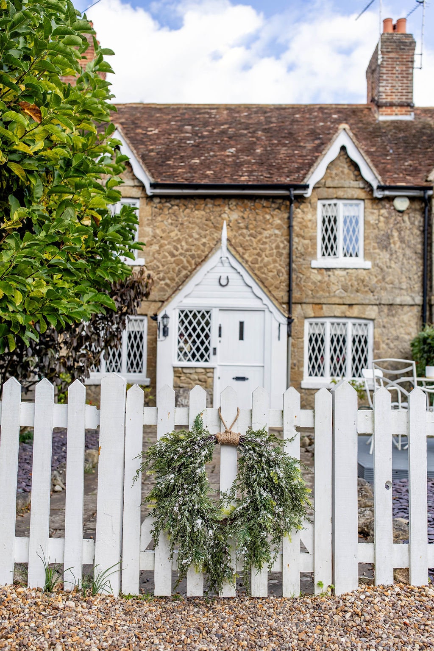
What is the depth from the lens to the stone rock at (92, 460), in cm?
669.5
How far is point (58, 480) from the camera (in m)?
5.734
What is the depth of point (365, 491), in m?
5.008
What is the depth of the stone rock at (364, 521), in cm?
420.3
